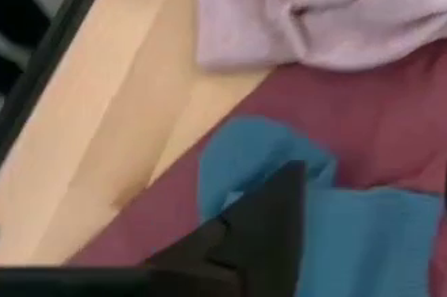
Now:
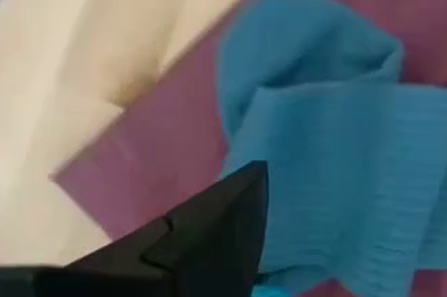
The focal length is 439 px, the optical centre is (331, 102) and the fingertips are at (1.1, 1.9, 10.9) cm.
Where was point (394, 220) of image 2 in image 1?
[329, 289]
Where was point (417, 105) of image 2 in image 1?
[343, 204]
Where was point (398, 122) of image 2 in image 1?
[333, 216]
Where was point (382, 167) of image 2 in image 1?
[321, 252]
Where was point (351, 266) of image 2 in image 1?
out of view
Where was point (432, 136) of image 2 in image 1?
[355, 225]
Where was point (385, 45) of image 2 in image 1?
[322, 159]
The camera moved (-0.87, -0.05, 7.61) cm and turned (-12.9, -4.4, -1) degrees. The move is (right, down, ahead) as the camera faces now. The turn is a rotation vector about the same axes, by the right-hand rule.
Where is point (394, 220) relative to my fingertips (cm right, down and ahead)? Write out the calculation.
Match in image 1: (329, 289)
Lens distortion: small
Corrected for the turn = (329, 289) rotated by (12.9, 4.4, 1) degrees = (360, 181)
Shift in y = 181 - 220 = -39 px
Pixels from centre = 181 - 102 = 79 px
Depth = (focal length × move down - pixels from centre × move ahead) / shift = (439 × (-0.05) - 79 × 7.61) / (-39) = (-21.95 - 601.19) / (-39) = -623.14 / (-39) = 16.0 cm
Right of the camera = (x - centre x) × depth / focal length = (394 - 331) × 16.0 / 439 = 2.3 cm
Down from the camera = (y - centre y) × depth / focal length = (220 - 102) × 16.0 / 439 = 4.3 cm
Offset = (right, down, depth) - fingertips = (2.3, 4.3, 16.0) - (1.1, 1.9, 10.9) = (1.2, 2.4, 5.1) cm
Between the fingers? no
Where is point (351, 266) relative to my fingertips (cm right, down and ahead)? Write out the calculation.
Match in image 1: out of view, so can't triangulate
Depth by eye ≈ 17.1 cm
Right of the camera = (x - centre x) × depth / focal length = (351 - 331) × 17.1 / 439 = 0.8 cm
Down from the camera = (y - centre y) × depth / focal length = (266 - 102) × 17.1 / 439 = 6.4 cm
Offset = (right, down, depth) - fingertips = (0.8, 6.4, 17.1) - (1.1, 1.9, 10.9) = (-0.3, 4.5, 6.2) cm
Between the fingers? no
